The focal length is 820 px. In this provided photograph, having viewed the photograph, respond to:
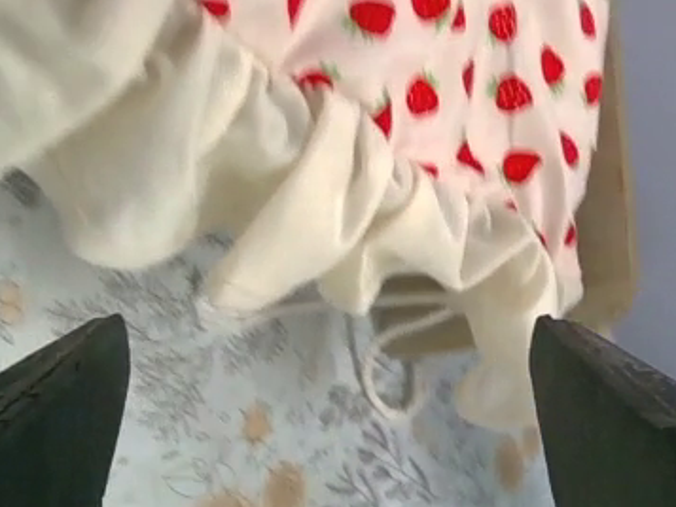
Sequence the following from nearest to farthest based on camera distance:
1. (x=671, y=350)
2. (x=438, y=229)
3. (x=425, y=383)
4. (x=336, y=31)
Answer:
(x=336, y=31), (x=438, y=229), (x=425, y=383), (x=671, y=350)

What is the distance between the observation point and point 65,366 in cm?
11.3

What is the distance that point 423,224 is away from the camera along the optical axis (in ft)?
0.930

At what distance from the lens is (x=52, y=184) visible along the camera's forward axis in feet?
0.765

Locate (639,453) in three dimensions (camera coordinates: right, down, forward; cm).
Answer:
(3.4, 2.3, 9.3)

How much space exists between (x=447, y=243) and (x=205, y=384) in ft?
0.463

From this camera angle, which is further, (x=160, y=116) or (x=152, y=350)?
(x=152, y=350)

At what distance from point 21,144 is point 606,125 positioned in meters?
0.304

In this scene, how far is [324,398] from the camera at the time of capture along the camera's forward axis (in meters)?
0.428

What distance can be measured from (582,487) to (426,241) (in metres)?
0.174

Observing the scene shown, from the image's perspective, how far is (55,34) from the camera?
0.621 ft

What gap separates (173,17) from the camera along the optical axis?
207 millimetres

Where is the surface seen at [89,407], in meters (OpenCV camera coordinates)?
(-0.036, 0.022, 0.119)

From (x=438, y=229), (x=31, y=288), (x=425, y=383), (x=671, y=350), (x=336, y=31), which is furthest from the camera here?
(x=671, y=350)

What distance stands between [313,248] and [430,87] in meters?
0.082

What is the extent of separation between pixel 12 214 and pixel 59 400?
22.5 centimetres

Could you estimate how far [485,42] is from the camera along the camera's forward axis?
32.9 centimetres

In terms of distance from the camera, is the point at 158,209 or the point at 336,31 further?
the point at 336,31

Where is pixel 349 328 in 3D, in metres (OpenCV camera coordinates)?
(0.006, 0.041, 0.455)

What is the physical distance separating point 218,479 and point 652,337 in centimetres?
56.7

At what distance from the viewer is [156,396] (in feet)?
1.139

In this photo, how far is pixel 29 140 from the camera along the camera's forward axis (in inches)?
8.07

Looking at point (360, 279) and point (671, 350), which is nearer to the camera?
point (360, 279)
